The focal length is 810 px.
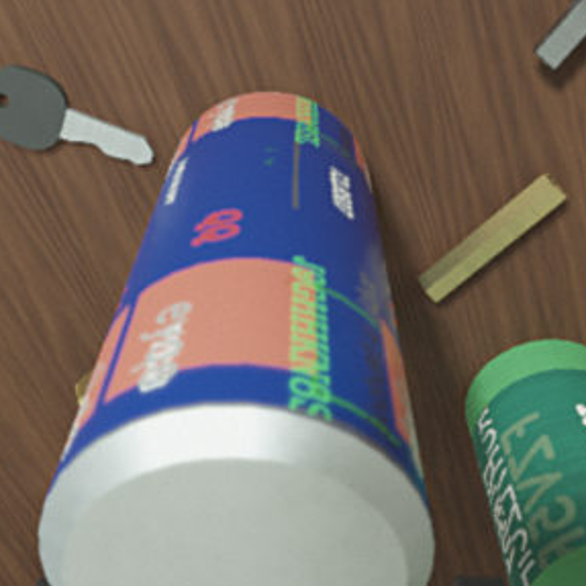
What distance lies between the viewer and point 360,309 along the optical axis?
0.415 ft

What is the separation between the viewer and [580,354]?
0.240 meters

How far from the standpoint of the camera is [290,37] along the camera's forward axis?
201 millimetres

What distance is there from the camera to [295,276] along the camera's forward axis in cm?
12.4

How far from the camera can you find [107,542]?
10.1cm

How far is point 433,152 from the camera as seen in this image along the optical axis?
0.215 metres
